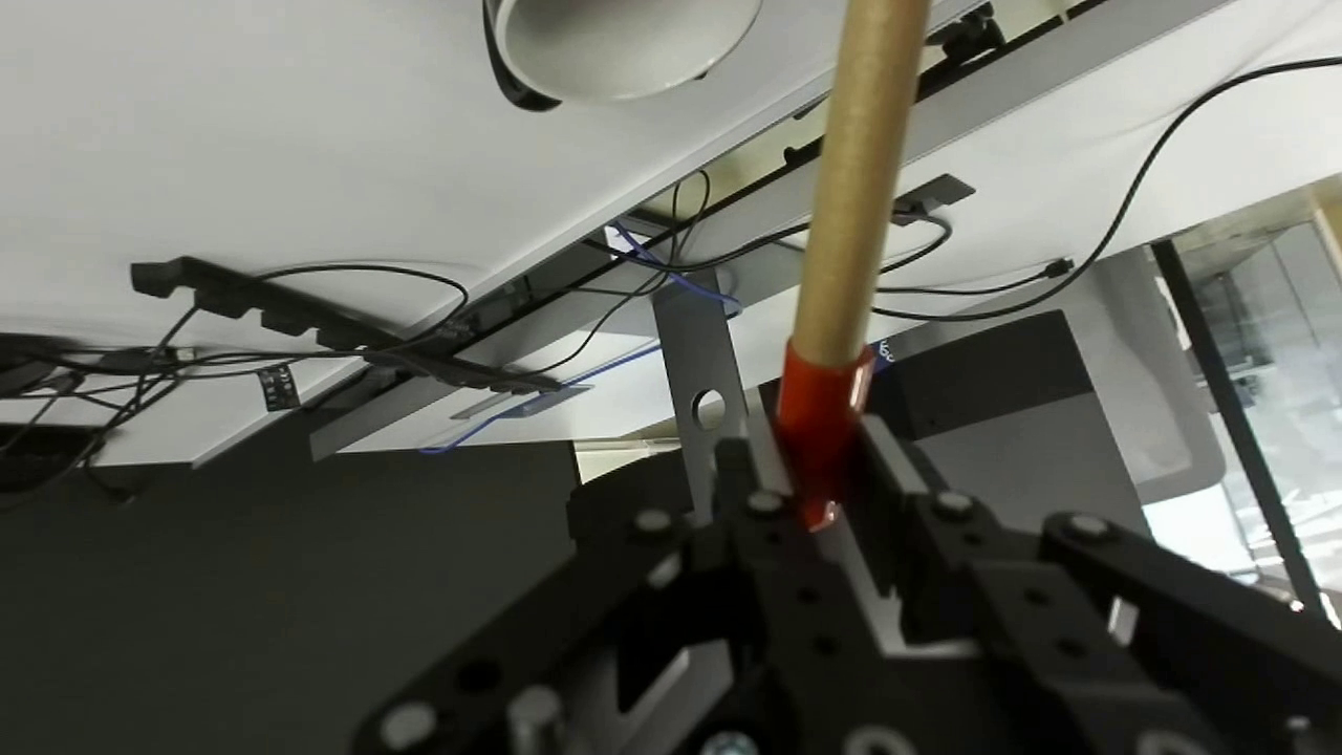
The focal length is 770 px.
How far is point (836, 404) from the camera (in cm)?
15.1
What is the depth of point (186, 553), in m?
1.03
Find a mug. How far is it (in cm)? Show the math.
Location: (593, 50)
Edges: (497, 51), (730, 51)
Size in pixels = 730 − 497 = 233 px
True size ≈ 7.4 cm
Distance from the camera = focal length × true size / size in pixels = 770 × 7.4 / 233 = 24.5 cm
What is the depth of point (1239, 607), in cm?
10.3
